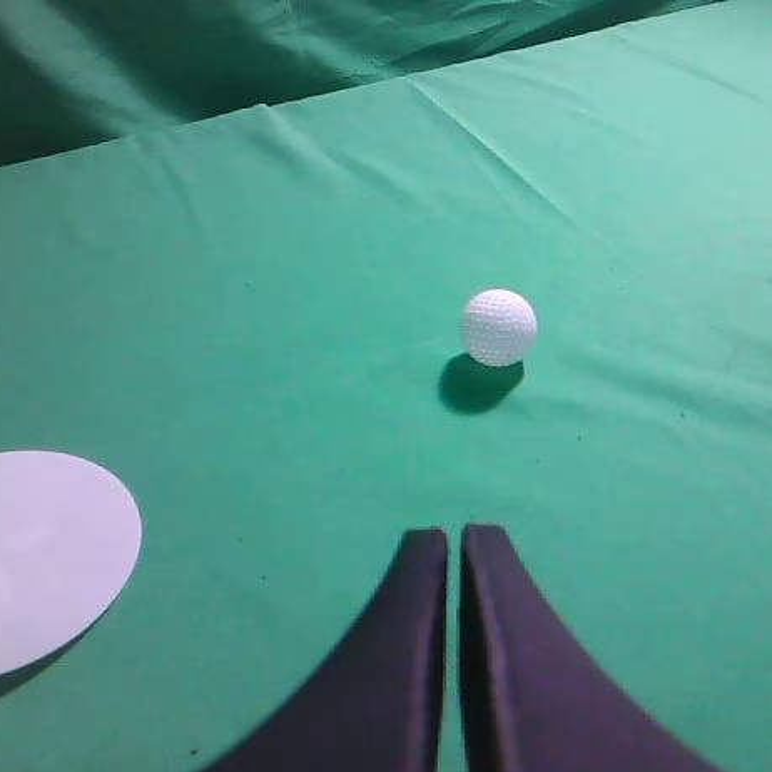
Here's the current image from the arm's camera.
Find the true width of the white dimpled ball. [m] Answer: 0.037 m.
